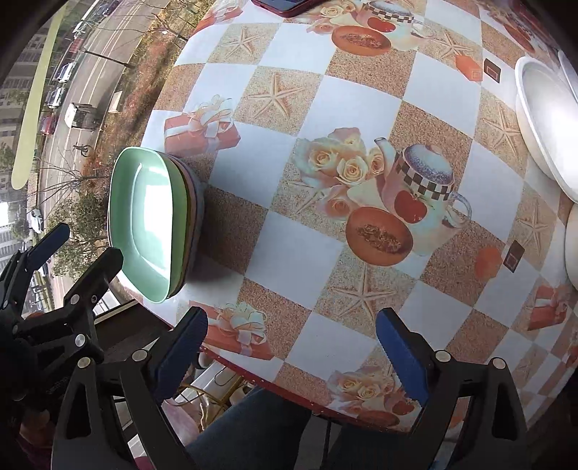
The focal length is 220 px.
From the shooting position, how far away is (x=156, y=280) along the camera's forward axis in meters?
0.224

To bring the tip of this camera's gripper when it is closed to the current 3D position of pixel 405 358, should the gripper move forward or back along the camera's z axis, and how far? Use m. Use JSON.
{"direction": "back", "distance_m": 0.056}

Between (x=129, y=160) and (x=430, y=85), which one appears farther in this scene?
(x=129, y=160)

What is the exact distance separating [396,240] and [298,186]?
8.6 centimetres

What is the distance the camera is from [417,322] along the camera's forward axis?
0.158 metres

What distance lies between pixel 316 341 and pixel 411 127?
0.197 m

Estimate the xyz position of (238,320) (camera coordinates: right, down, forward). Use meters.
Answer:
(-0.051, 0.074, 0.210)

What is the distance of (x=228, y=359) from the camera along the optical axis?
0.747 feet

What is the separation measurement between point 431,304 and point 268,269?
142mm

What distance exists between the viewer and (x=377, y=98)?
136mm

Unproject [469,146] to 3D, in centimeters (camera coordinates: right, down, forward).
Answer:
(14.2, -7.9, 12.0)

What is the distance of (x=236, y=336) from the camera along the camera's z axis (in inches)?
8.48

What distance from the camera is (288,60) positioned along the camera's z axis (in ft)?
0.487

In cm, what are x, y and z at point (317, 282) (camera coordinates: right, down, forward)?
(2.2, 2.9, 17.9)

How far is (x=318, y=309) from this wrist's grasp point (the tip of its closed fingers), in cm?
6.1

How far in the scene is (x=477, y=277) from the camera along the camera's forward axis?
0.445 feet

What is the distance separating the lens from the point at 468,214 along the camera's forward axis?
13.1cm

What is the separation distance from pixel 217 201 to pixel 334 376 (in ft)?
0.663

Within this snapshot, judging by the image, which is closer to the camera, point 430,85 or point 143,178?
point 430,85

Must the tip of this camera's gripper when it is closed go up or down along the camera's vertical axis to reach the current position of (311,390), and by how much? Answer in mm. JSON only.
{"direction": "down", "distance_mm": 118}

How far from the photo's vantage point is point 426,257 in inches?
5.83

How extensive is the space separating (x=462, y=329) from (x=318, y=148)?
202 millimetres

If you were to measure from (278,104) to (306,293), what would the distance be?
0.162 metres

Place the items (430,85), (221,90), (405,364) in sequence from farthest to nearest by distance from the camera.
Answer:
(221,90), (430,85), (405,364)

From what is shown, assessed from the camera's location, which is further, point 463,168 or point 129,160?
point 129,160

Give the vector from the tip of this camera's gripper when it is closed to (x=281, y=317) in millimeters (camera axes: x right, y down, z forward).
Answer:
(-8, 28, 66)

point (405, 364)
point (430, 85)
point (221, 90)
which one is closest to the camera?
point (405, 364)
